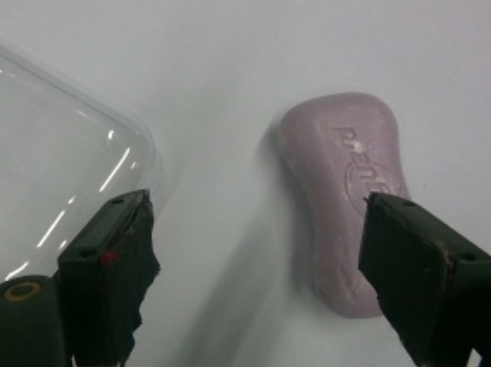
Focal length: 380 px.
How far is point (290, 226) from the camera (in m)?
0.170
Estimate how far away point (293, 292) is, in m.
0.163
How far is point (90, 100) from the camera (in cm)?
18.4
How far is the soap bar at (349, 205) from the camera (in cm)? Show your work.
True size: about 9.0 cm
Opposite edges: (328, 95), (372, 316)
Size in the image = sqrt((372 - 328)^2 + (316 - 95)^2) = 225 px
Distance from the camera = focal length * true size / size in the image = 380 * 9.0 / 225 = 15.2 cm
